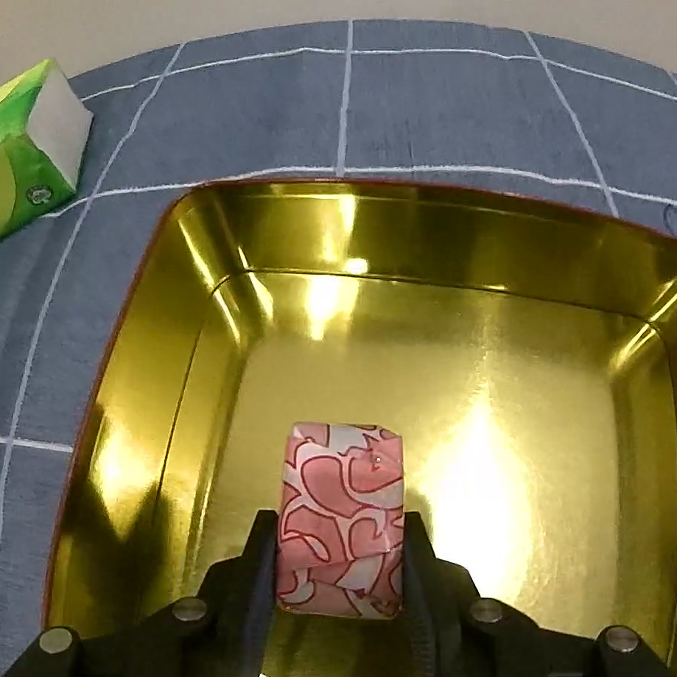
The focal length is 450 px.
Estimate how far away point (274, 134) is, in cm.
19.3
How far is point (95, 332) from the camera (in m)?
0.161
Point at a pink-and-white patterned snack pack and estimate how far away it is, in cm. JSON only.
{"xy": [338, 563], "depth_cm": 10.5}
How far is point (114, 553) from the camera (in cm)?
10.9
